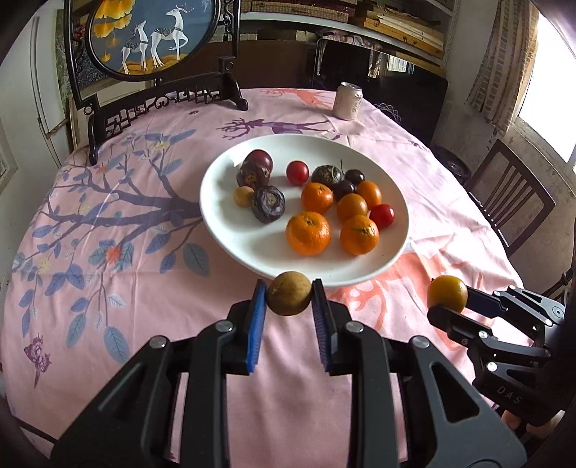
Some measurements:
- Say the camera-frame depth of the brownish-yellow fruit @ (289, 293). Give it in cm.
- 11.0 centimeters
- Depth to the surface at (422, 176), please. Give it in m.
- 0.365 meters
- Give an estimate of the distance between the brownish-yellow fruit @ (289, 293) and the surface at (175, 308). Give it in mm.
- 134 millimeters
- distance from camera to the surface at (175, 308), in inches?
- 7.0 inches
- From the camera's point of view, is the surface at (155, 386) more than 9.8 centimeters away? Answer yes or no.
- No
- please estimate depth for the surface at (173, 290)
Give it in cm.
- 19.0 centimeters
